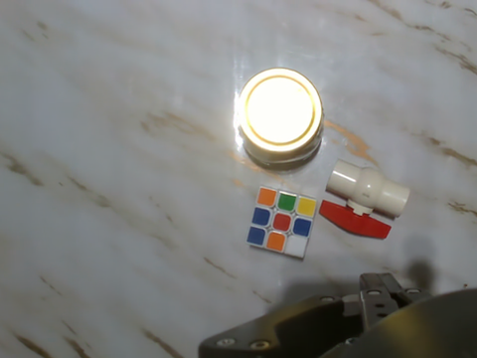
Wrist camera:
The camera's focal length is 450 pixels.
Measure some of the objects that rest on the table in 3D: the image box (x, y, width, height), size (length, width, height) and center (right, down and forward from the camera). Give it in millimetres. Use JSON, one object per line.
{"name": "jar with gold lid", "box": [237, 68, 86, 98], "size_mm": [74, 70, 91], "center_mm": [40, -51, 414]}

